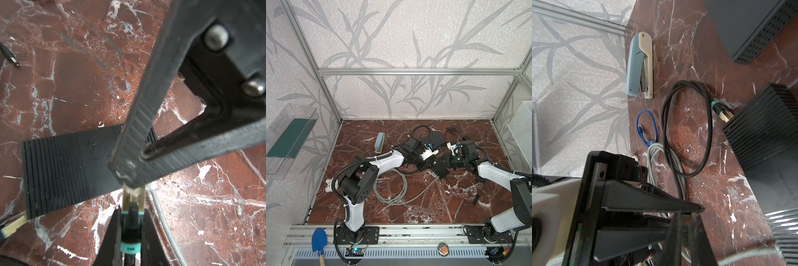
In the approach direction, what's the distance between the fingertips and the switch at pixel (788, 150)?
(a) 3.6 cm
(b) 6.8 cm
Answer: (a)
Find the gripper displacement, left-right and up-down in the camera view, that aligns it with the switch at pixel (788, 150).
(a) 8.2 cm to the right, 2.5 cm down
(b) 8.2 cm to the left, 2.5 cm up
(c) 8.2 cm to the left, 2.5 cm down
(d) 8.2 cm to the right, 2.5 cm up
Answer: (d)
